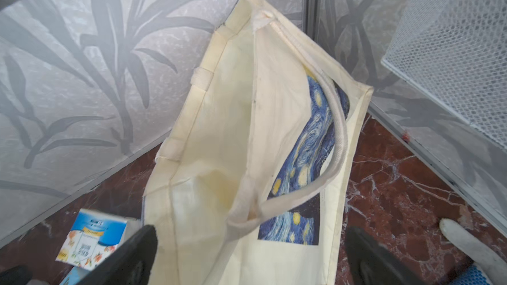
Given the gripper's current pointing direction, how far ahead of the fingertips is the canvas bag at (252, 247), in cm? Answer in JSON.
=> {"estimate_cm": 4.9}
